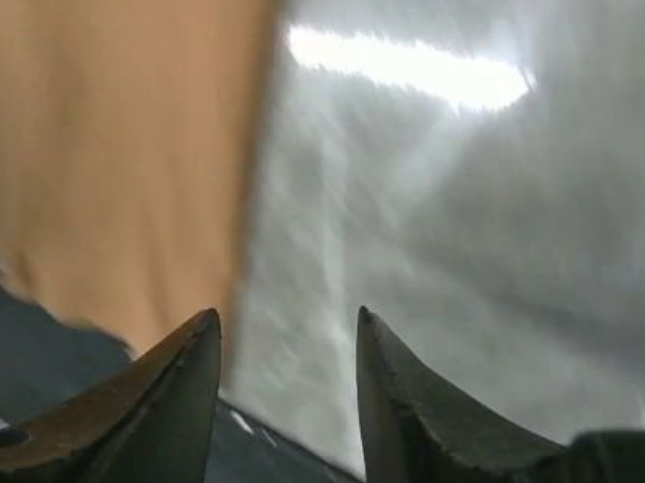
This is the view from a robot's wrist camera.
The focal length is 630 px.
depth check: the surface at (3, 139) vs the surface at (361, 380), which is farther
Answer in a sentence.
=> Comparing the surface at (361, 380) and the surface at (3, 139), the more distant object is the surface at (3, 139).
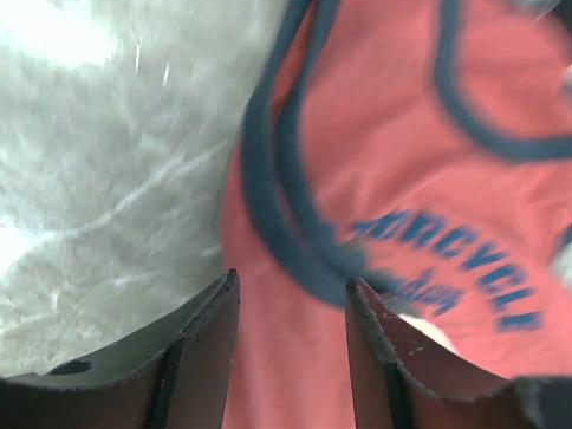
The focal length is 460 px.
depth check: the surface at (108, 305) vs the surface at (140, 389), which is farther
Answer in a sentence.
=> Comparing the surface at (140, 389) and the surface at (108, 305), the more distant object is the surface at (108, 305).
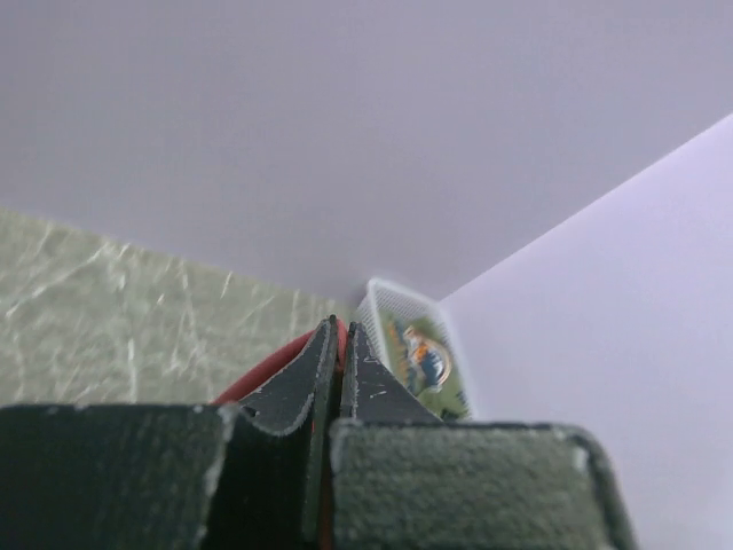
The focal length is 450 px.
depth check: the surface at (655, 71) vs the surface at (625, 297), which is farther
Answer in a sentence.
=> Comparing the surface at (625, 297) and the surface at (655, 71), the more distant object is the surface at (625, 297).
